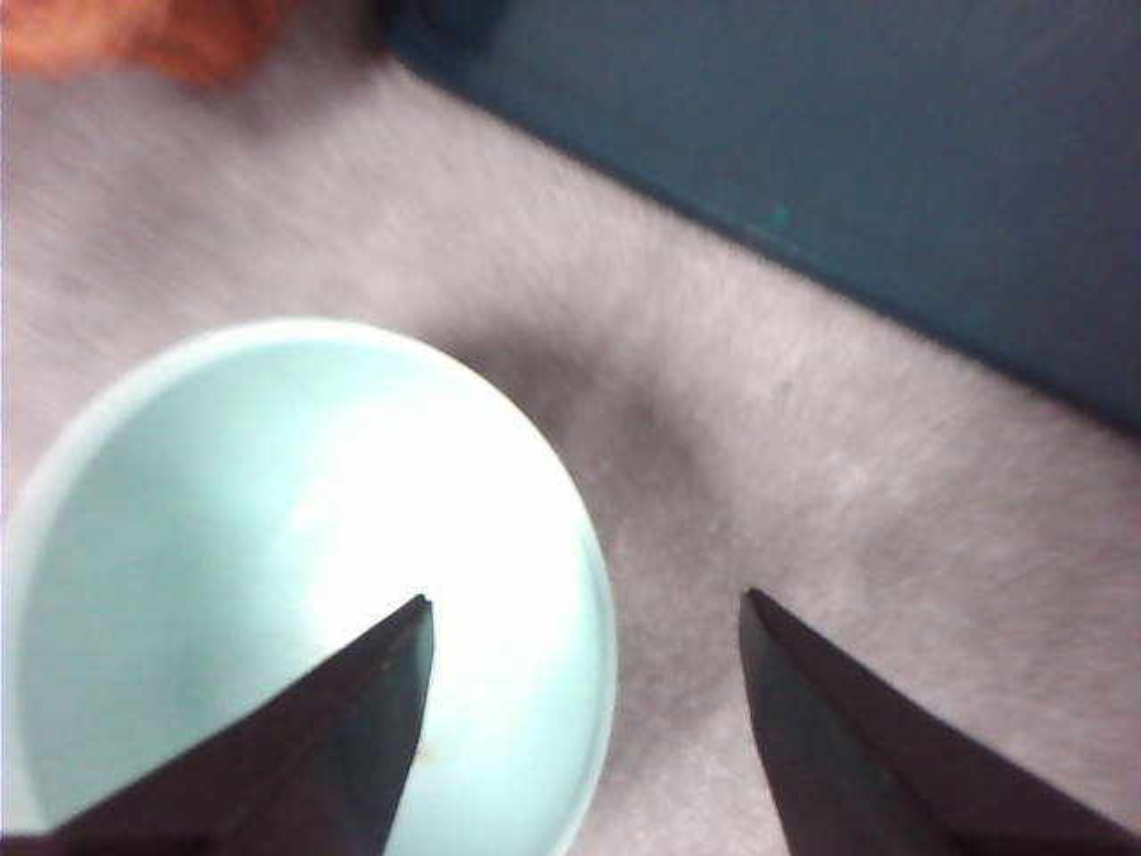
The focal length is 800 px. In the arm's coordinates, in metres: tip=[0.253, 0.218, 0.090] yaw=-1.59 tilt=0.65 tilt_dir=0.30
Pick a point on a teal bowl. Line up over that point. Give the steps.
Teal bowl: pixel (279, 480)
Where the gripper would land: (653, 619)
Gap right in the image ≈ -0.086 m
Gap up in the image ≈ 0.031 m
Image right, in the arm's axes = (cos(yaw), sin(yaw)) = (cos(-1.59), sin(-1.59)) = (-0.019, -1.000)
Image up, in the arm's axes = (-sin(yaw), cos(yaw)) = (1.000, -0.019)
Move = gap right * image right + gap up * image up = -0.086 * (-0.019, -1.000) + 0.031 * (1.000, -0.019) = (0.033, 0.085) m
Target = tip + move = (0.253, 0.218) + (0.033, 0.085) = (0.286, 0.303) m
Distance to move = sqrt(0.033^2 + 0.085^2) = 0.091 m
Lined up to begin with (within 0.02 m)? 0.091 >= 0.02, so no
